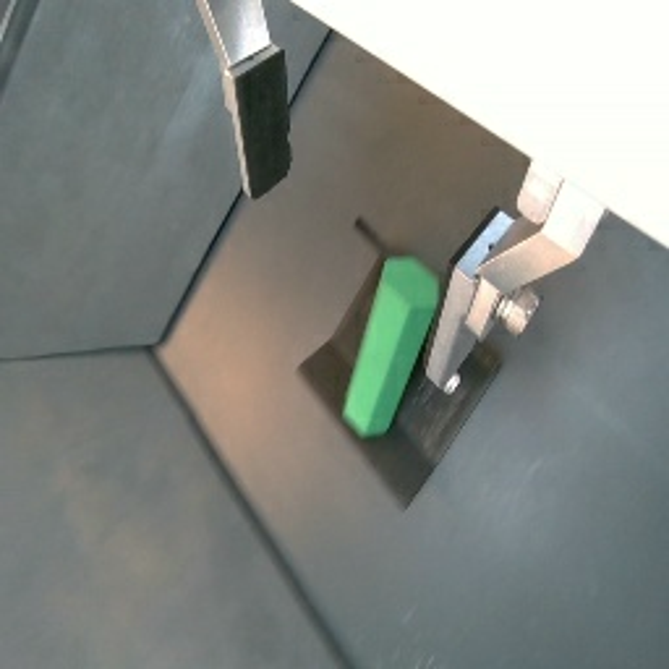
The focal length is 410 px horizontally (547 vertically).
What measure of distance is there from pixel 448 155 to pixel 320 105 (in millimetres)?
130

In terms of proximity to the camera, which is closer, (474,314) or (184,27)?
(474,314)

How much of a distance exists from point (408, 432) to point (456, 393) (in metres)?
0.044

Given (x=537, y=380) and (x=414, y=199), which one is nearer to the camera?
(x=537, y=380)

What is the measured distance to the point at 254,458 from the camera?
1.290ft

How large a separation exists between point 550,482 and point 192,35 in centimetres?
40.9

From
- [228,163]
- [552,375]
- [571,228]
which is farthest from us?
[228,163]

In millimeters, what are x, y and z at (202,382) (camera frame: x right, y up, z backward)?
(-130, -38, -425)

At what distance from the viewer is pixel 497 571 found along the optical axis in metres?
0.303

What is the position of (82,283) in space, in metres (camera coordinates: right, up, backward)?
(-0.251, 0.039, -0.414)

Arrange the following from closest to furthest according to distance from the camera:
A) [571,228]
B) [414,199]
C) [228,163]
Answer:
[571,228] < [414,199] < [228,163]

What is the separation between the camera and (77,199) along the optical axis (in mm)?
390

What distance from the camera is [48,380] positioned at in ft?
1.370

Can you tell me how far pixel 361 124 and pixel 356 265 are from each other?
3.88 inches

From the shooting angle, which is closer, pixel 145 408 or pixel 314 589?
pixel 314 589

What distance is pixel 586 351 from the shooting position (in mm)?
290

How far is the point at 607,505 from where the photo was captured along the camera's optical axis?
0.916 ft

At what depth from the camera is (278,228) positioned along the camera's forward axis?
0.400m

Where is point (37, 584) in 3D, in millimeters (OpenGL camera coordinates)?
(-237, -154, -331)

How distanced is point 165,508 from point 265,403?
115 mm

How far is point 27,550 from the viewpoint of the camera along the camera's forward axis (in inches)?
13.43

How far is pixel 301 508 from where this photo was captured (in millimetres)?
370

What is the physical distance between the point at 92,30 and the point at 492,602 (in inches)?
19.03
